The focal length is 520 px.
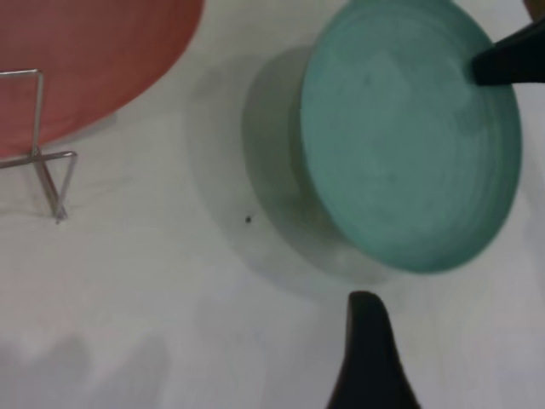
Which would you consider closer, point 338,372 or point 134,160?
point 338,372

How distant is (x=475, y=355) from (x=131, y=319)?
205mm

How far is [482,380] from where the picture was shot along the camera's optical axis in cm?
31.4

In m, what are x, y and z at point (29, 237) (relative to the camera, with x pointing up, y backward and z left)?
(-0.011, -0.221, 0.104)

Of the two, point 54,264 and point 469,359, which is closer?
point 54,264

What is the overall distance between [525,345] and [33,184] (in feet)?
0.988

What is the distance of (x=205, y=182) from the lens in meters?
0.262

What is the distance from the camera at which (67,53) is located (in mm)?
225

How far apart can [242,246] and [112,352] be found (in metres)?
0.078

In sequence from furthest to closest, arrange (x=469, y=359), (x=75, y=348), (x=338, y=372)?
(x=469, y=359) → (x=75, y=348) → (x=338, y=372)

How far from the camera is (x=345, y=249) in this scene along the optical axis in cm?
29.1

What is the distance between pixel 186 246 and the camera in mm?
251

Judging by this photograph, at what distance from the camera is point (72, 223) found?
230 millimetres

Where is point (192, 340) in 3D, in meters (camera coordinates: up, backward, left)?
(-0.060, -0.242, 0.040)

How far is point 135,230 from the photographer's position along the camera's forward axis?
0.793ft

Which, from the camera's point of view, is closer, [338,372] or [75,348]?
[338,372]

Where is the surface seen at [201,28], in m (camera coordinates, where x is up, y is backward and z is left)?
(0.098, -0.281, 0.041)

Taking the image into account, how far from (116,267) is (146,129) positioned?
68 millimetres

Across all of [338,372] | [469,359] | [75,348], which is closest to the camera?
[338,372]

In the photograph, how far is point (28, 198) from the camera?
0.224 metres

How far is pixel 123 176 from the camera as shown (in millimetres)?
245

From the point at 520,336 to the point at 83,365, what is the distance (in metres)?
0.263

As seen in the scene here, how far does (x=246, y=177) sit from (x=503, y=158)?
14.2 centimetres
